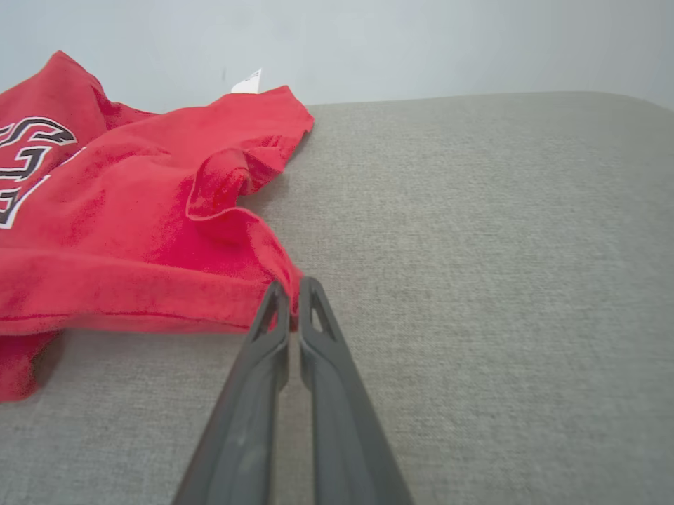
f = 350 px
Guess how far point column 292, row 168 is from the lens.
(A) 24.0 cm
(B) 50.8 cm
A

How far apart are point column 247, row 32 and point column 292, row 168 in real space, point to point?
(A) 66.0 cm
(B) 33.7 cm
B

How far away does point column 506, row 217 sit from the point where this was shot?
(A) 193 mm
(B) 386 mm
A

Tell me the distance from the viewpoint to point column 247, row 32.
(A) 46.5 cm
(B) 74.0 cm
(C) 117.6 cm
A

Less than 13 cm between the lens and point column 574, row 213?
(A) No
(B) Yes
A

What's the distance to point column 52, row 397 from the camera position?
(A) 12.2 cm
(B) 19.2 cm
A

